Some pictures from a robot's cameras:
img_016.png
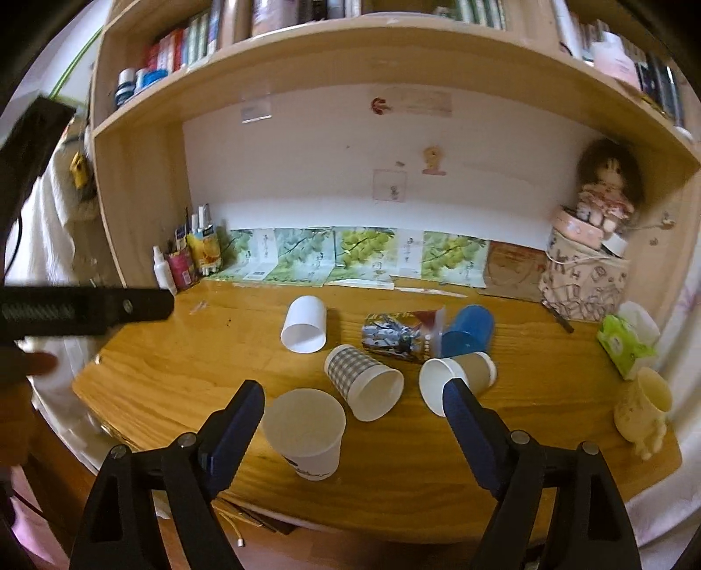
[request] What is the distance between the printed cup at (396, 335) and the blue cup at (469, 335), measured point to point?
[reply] Best guess: 0.101 m.
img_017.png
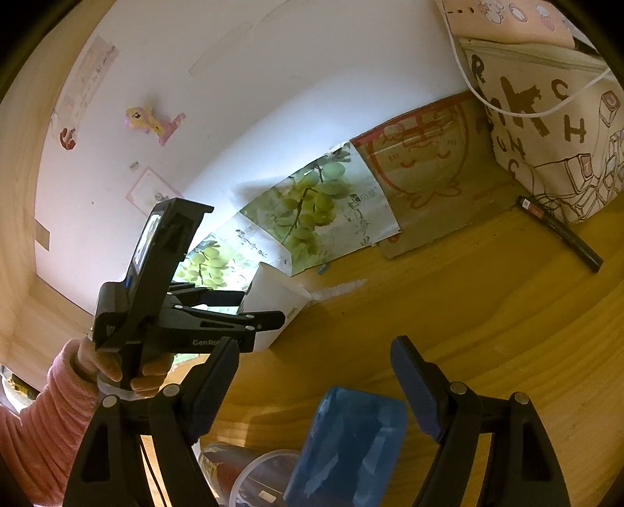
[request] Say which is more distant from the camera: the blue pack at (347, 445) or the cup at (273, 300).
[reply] The cup is deeper.
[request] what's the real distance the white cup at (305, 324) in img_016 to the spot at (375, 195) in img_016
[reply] roughly 0.341 m
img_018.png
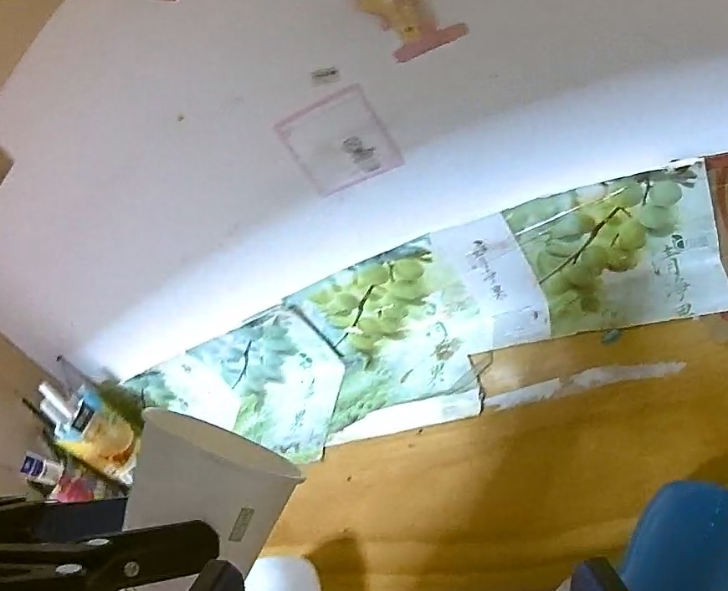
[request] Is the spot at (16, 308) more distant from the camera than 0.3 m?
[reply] yep
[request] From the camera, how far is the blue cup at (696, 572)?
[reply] The camera is 0.167 m from the blue cup at (696, 572).
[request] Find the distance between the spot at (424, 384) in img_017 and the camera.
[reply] The depth is 0.076 m.
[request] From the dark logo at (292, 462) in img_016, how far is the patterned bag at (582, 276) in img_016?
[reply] Roughly 0.592 m.
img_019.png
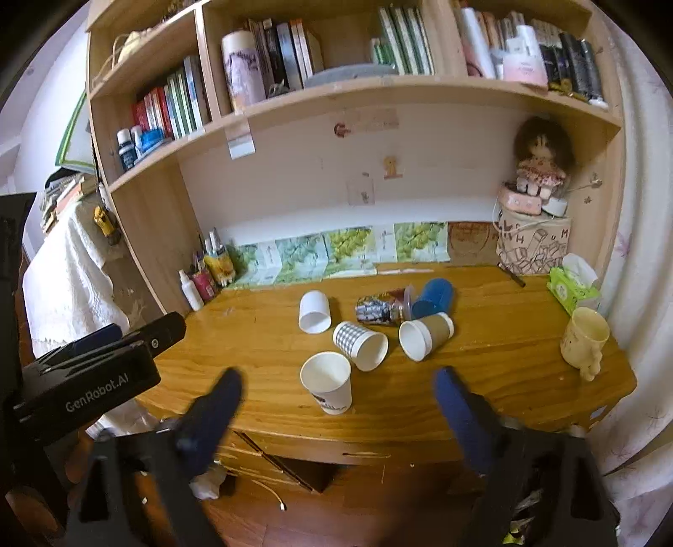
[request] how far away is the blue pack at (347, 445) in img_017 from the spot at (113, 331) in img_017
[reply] About 0.167 m.
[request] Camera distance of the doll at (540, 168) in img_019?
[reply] About 0.436 m from the camera.
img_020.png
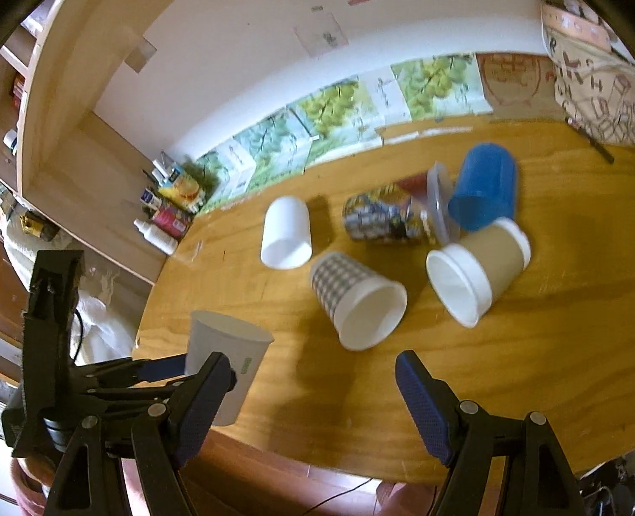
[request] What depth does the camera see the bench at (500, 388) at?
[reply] I'd estimate 0.161 m.
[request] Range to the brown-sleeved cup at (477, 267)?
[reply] Roughly 0.168 m.
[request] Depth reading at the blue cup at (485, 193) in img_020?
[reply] The camera is 0.201 m from the blue cup at (485, 193) in img_020.
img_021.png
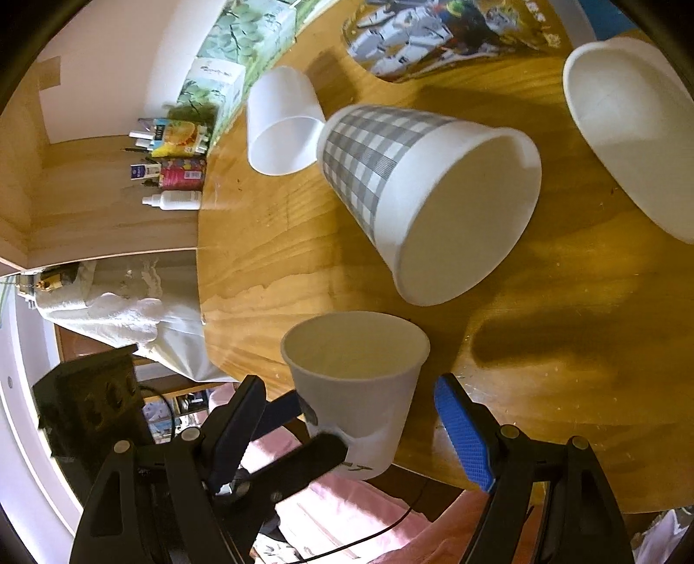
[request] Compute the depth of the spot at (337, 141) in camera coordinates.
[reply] Roughly 0.095 m from the viewpoint.
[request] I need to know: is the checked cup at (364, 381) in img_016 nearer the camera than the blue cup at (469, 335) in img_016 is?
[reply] yep
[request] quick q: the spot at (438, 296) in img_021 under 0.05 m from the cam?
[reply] nope
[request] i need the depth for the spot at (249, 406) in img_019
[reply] About 0.418 m from the camera.
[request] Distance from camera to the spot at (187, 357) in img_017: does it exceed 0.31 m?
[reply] yep
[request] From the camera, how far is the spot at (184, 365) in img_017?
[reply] I'd say 0.383 m.
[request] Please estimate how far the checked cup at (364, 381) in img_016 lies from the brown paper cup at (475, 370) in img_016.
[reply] It's about 0.135 m.
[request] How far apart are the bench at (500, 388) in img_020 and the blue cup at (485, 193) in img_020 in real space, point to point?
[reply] Approximately 0.174 m.
